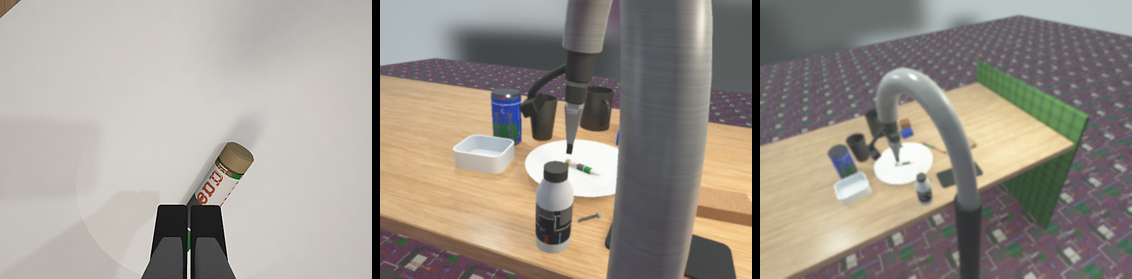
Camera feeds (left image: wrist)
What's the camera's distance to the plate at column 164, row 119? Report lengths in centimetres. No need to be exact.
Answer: 12 centimetres
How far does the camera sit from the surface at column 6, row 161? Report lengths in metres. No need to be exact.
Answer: 0.12 metres
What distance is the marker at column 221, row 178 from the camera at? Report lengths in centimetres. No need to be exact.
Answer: 12 centimetres
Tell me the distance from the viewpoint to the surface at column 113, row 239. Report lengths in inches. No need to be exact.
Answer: 6 inches
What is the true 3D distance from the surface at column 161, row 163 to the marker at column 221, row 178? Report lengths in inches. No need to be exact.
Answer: 1 inch
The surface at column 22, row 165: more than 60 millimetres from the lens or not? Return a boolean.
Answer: true
